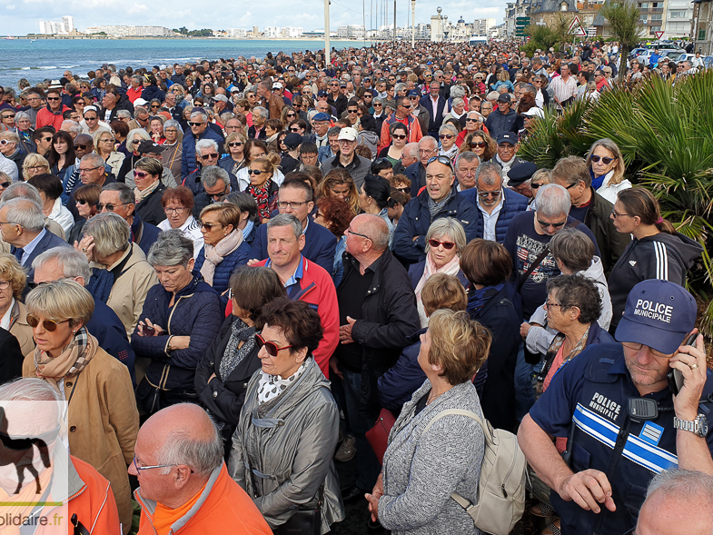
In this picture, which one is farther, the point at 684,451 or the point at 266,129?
the point at 266,129

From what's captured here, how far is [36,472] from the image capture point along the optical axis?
2279mm

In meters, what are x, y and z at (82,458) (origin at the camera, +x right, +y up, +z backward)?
(-1.52, -1.06, -3.26)

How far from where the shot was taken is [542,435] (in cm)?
279

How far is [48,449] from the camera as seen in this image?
235 centimetres

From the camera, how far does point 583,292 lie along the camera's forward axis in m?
3.50

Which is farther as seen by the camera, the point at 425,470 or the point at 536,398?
the point at 536,398

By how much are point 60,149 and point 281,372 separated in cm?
675

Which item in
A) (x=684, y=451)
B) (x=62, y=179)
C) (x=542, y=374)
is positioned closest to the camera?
(x=684, y=451)

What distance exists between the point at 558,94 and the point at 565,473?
1614 cm

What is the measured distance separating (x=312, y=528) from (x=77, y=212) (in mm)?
5418

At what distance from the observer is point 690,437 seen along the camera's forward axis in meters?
2.23

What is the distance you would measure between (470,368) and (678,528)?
1.26 metres

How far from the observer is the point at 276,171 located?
750 centimetres

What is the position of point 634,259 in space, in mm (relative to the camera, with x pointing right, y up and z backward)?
(2058, 61, -4507)

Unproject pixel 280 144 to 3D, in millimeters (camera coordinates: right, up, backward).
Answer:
(-1247, 2001, -9721)

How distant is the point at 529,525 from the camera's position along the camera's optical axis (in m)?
4.03

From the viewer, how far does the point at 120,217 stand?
472 cm

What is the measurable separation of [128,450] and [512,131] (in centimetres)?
964

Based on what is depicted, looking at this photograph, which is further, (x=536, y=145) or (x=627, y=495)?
(x=536, y=145)

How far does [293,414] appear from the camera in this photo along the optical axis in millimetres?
3121

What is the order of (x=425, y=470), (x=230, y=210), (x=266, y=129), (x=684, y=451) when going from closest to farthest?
(x=684, y=451)
(x=425, y=470)
(x=230, y=210)
(x=266, y=129)

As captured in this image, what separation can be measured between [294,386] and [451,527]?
1.04 meters
